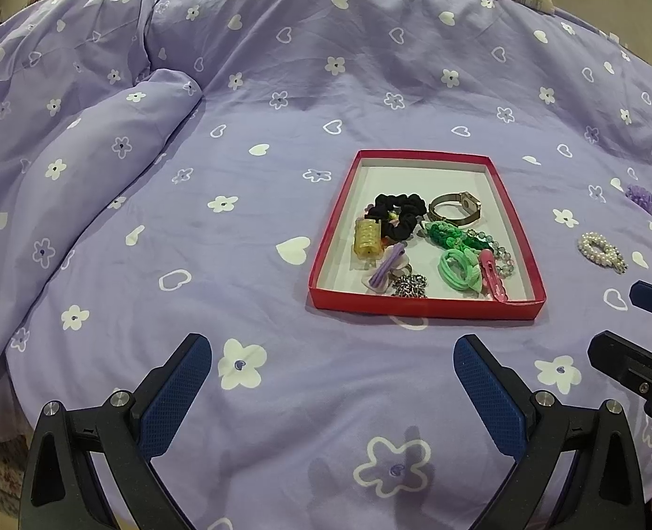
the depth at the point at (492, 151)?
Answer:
approximately 411 mm
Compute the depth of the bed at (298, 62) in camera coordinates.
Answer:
approximately 492 mm
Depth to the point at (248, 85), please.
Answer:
approximately 542 mm
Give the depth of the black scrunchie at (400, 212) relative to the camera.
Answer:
approximately 322 mm
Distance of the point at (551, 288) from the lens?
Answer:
approximately 225 mm
